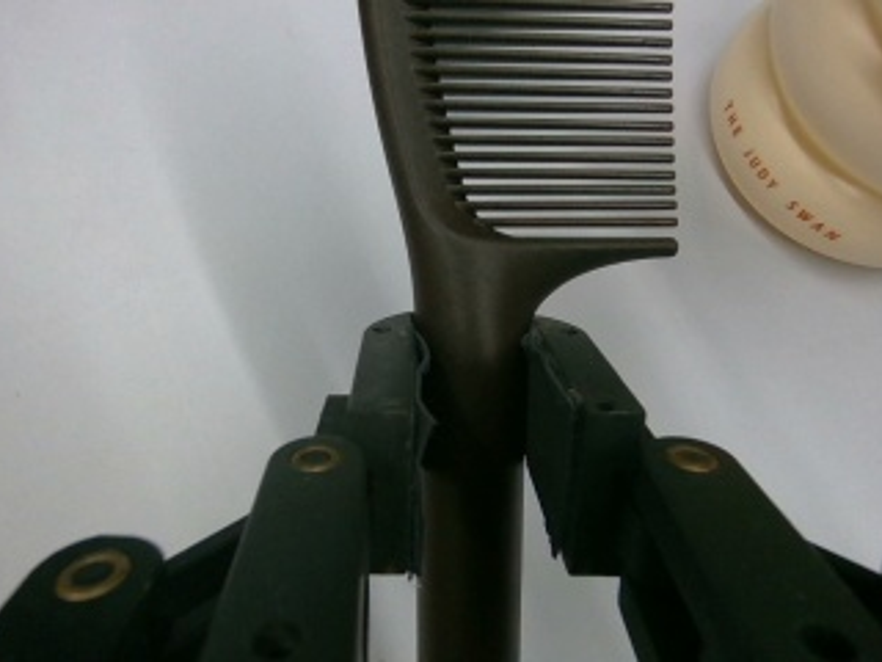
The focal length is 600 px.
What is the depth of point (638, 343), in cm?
18.4
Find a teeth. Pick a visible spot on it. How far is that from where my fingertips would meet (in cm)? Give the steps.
Where the fingertips would meet: pixel (468, 365), depth ≈ 11.2 cm
Teeth: pixel (544, 75), depth ≈ 8.7 cm
Forward = object depth − fingertip depth = 8.7 − 11.2 = -2.5 cm
Right of the fingertips ≈ 0.9 cm
Down from the fingertips ≈ -4.4 cm
Distance = √(forward² + right² + down²) = √((-2.5)² + 0.9² + (-4.4)²) = 5.1 cm
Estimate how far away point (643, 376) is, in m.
0.18
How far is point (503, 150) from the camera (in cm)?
8.7
